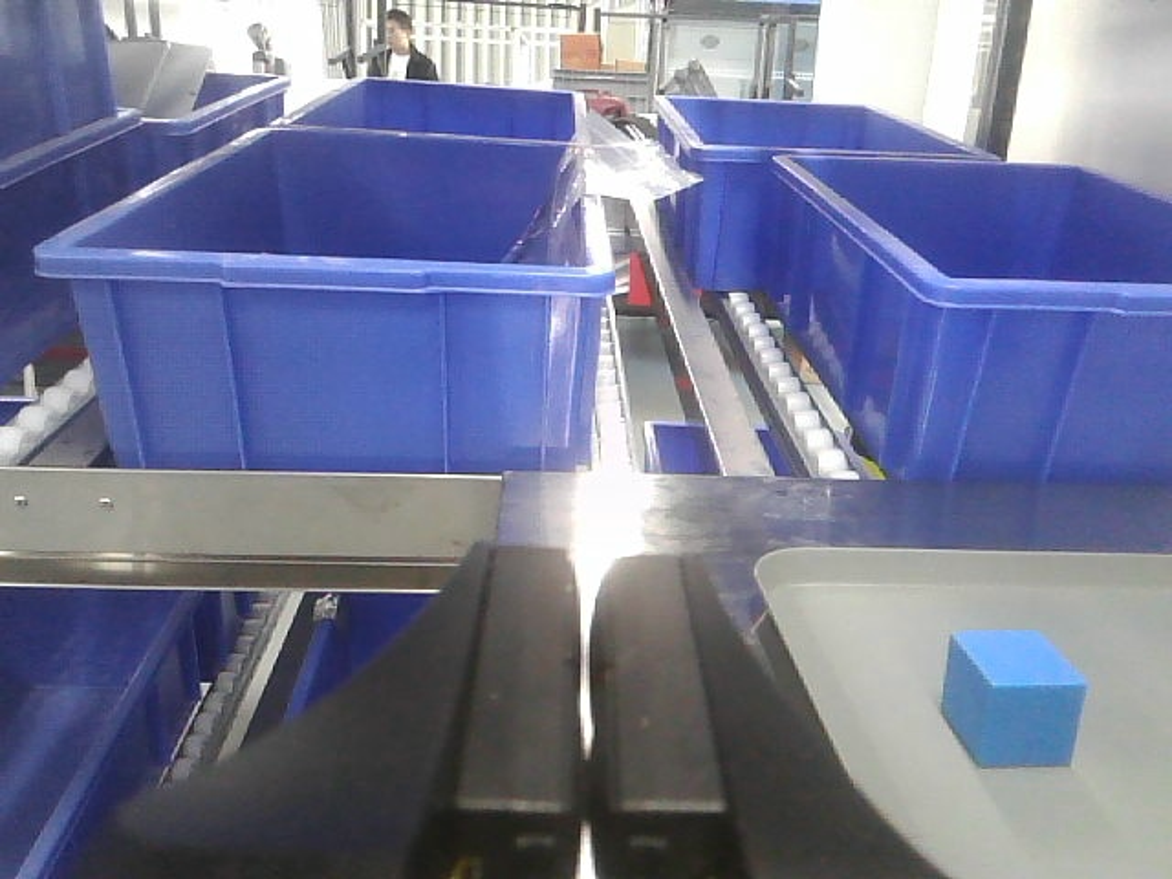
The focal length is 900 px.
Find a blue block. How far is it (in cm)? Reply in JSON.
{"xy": [1015, 694], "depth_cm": 32.0}
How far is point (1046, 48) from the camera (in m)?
1.28
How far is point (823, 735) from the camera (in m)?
0.35
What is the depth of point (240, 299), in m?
0.55
